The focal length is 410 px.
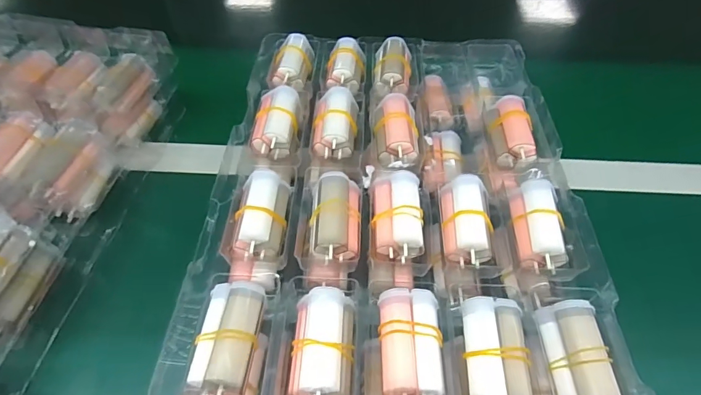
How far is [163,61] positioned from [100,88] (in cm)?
6.1

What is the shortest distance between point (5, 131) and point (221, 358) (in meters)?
0.273

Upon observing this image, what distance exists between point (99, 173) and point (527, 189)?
1.170ft

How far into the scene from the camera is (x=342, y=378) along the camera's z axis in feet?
0.766

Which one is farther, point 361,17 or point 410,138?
point 361,17

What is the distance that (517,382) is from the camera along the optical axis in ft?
0.740

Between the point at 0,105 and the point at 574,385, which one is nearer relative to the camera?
the point at 574,385

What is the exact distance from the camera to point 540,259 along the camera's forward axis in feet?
0.942

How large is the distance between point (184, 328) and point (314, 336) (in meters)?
0.079

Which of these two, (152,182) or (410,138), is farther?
(152,182)

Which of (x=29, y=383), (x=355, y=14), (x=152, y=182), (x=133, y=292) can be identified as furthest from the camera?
(x=355, y=14)

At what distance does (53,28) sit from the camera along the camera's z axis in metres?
0.395

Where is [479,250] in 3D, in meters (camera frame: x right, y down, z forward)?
(0.090, 0.037, 0.285)

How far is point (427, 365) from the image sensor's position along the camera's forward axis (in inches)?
9.13

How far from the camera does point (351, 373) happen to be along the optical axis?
24.2 cm

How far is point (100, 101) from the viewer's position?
38.3 centimetres

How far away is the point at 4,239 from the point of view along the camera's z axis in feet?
0.922

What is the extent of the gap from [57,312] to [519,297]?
34.9 cm

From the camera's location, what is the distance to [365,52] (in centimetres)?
44.2

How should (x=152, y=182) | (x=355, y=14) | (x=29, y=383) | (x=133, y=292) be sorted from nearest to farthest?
(x=29, y=383) → (x=133, y=292) → (x=152, y=182) → (x=355, y=14)

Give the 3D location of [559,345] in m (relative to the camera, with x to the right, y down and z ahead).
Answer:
(0.126, 0.089, 0.247)

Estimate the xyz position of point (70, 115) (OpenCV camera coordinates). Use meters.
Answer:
(-0.253, -0.074, 0.370)

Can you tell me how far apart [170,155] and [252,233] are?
18.8cm
